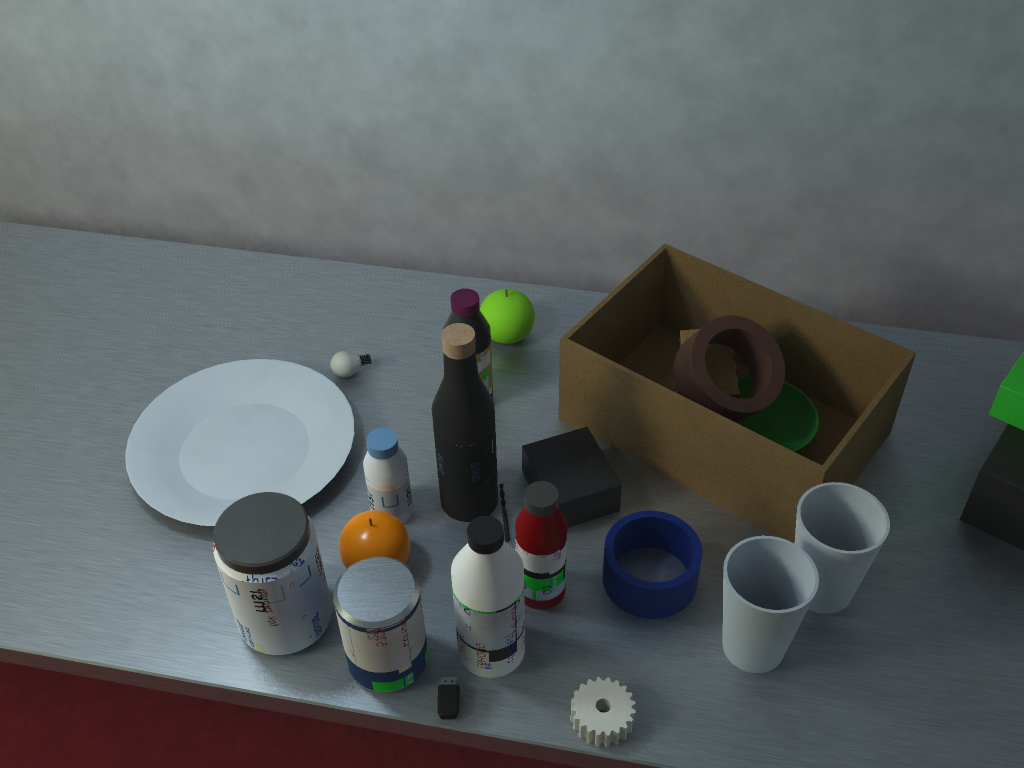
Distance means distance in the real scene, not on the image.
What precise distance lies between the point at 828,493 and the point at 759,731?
0.733 ft

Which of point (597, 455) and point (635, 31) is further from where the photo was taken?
point (635, 31)

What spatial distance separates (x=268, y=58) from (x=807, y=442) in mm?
863

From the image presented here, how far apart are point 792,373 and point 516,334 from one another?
31.4 cm

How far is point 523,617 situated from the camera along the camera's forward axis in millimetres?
1006

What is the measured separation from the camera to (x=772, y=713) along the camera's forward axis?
100.3cm

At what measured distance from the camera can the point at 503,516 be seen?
1159 mm

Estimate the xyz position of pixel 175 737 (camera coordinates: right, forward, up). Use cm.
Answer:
(-48.8, 165.3, -51.2)

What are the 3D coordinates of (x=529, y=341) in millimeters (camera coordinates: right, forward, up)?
(21, 1351, 50)

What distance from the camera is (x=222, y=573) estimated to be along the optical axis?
0.982m

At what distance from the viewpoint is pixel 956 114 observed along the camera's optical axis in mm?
1370

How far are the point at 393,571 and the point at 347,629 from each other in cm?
6.2

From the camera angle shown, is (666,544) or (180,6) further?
(180,6)

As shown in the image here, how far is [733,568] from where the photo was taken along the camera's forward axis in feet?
3.297

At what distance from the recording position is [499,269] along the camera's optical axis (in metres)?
1.685

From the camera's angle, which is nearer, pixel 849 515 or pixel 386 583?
pixel 386 583

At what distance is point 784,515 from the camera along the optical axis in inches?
43.83
